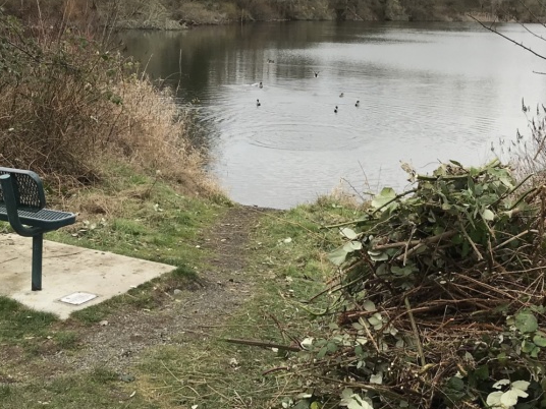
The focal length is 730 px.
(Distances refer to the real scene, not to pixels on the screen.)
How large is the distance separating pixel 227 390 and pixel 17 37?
20.3 feet

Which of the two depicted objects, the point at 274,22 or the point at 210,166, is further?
the point at 274,22

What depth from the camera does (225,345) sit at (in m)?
4.56

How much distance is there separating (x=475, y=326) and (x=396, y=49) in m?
43.7

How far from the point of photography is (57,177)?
27.0ft

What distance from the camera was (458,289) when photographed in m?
2.72

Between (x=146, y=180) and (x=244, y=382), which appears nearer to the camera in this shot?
(x=244, y=382)

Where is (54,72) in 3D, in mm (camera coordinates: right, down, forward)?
(-2596, -1570, 8632)

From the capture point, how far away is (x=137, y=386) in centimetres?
392

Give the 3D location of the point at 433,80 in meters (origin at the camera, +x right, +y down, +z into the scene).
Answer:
(6.79, -5.25, 30.75)

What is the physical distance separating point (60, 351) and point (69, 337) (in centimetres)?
15

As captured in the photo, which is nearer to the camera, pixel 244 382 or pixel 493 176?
pixel 493 176

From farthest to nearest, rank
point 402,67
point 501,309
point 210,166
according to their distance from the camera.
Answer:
point 402,67, point 210,166, point 501,309

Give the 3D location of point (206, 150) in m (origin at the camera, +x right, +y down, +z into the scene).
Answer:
(-1.54, -1.27, 16.85)

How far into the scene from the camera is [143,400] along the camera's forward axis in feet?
12.4

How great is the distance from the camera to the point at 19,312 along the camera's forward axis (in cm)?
466

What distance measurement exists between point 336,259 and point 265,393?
1160 mm

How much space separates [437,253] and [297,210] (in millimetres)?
7447

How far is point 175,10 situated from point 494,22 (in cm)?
5261

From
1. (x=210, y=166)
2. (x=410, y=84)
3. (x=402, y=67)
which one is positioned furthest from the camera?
(x=402, y=67)

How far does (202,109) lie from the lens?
22619 mm

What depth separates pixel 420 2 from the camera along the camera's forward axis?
7707 centimetres

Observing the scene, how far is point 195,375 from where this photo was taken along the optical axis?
13.4 ft
